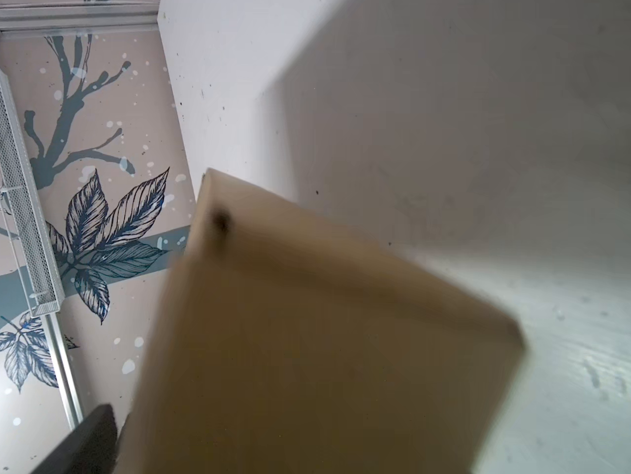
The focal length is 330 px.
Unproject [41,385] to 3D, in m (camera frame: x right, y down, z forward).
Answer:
(-0.622, 0.319, 0.652)

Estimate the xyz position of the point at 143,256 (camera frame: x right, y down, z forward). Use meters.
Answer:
(-0.420, 0.045, 0.744)

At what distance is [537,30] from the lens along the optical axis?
0.470 feet

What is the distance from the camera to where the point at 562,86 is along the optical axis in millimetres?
142

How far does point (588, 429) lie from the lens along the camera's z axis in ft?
0.544

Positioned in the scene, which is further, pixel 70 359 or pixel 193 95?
pixel 70 359

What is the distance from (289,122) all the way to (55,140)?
0.634 m

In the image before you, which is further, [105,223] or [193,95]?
[105,223]

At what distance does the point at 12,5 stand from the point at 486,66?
0.834m

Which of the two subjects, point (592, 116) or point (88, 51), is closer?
point (592, 116)

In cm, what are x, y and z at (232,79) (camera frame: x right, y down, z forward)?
(-10.4, -18.2, 39.5)

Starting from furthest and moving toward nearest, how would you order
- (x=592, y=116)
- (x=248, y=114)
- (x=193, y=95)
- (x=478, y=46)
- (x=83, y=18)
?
(x=83, y=18)
(x=193, y=95)
(x=248, y=114)
(x=478, y=46)
(x=592, y=116)

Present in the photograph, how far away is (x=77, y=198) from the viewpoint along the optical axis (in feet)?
2.155

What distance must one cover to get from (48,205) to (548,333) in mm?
829

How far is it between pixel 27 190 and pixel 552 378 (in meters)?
0.793

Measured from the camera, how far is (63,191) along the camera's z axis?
641 mm

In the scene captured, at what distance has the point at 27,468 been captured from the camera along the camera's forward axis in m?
0.655

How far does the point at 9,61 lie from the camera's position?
0.567 meters

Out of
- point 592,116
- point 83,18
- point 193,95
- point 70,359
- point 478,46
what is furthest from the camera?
point 70,359

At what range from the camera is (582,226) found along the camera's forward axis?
0.148 meters

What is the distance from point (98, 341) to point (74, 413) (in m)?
0.161

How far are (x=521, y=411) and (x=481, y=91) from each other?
14.5 centimetres

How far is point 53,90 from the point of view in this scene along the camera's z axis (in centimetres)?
61.4
